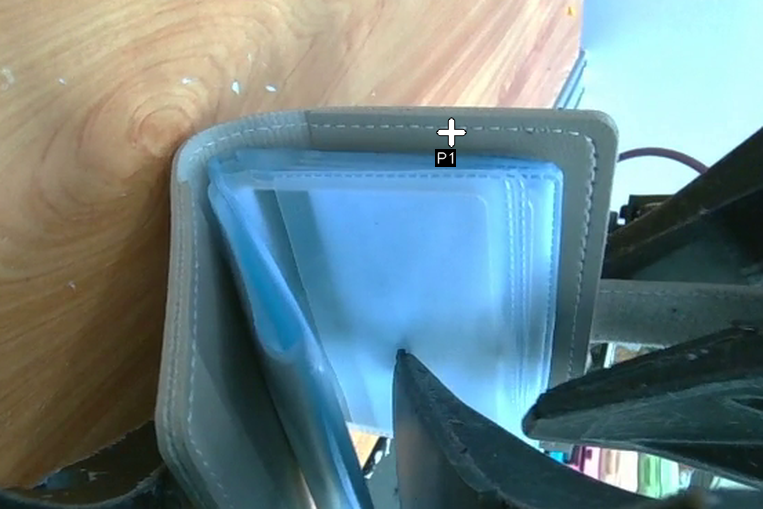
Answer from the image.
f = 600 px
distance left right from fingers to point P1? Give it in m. right 0.027 meters
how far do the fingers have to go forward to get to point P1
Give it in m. approximately 0.023 meters
